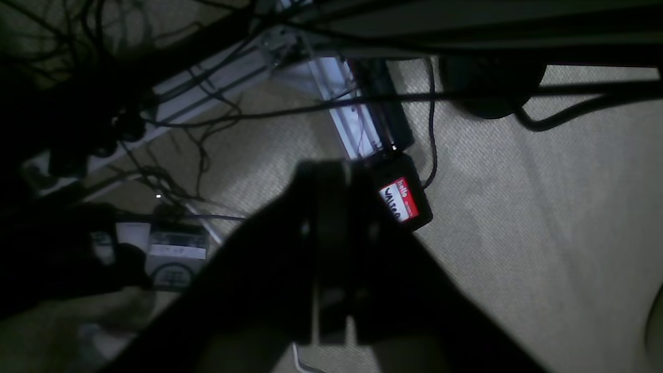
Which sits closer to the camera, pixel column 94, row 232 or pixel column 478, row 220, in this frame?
pixel column 94, row 232
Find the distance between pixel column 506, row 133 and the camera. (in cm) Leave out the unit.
53.4
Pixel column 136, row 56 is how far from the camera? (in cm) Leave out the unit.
42.1
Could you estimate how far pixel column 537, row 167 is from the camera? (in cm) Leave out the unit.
56.1
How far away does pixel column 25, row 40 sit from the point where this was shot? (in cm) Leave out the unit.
39.4
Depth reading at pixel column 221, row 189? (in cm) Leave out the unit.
46.6
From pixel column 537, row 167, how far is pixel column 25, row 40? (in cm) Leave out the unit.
57.6
